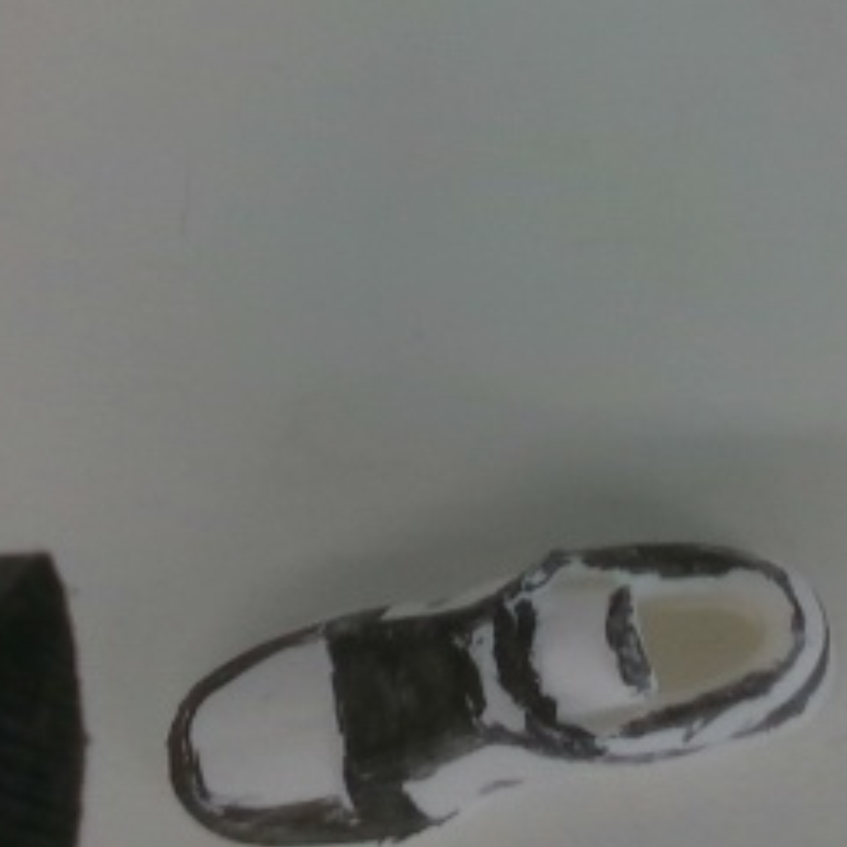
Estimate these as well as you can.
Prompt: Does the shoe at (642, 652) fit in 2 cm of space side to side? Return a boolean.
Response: false

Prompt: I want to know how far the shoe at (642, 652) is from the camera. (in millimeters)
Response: roughly 353 mm

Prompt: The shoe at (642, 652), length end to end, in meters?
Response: roughly 0.160 m

